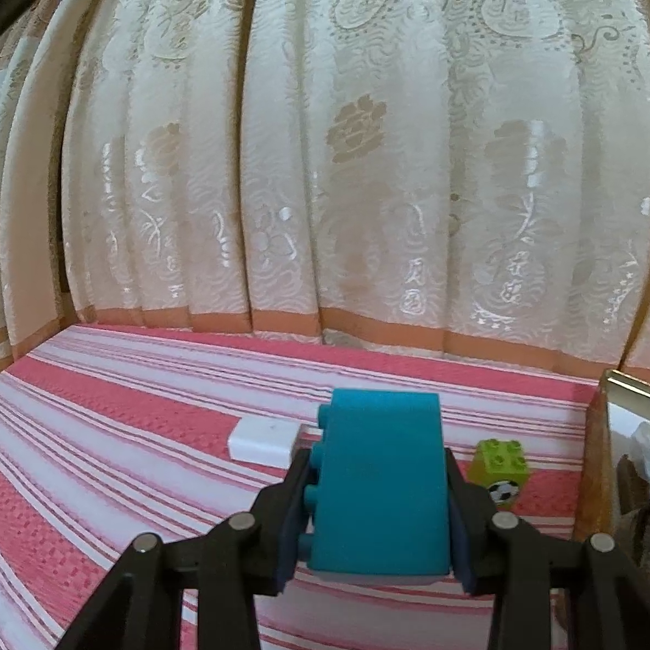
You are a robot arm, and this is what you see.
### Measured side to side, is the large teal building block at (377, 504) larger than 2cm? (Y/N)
Y

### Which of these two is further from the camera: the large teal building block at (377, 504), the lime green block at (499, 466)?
the lime green block

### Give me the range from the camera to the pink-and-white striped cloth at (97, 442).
21.2cm

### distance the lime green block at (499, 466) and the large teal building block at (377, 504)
13.1cm

